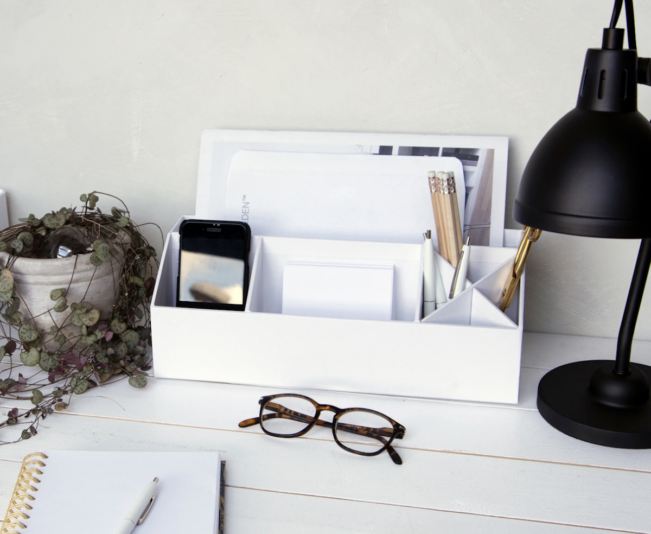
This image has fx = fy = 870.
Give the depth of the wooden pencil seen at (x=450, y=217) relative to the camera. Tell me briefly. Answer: It's about 85.0 cm away.
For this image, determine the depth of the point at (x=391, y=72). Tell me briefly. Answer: I'd say 90.5 cm.
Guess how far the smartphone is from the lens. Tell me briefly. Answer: Its depth is about 86.3 cm.
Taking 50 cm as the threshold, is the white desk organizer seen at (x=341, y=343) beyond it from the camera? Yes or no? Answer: Yes.
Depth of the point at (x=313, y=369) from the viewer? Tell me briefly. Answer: 82.1 cm or so.
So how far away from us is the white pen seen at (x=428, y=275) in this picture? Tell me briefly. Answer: I'd say 84.3 cm.
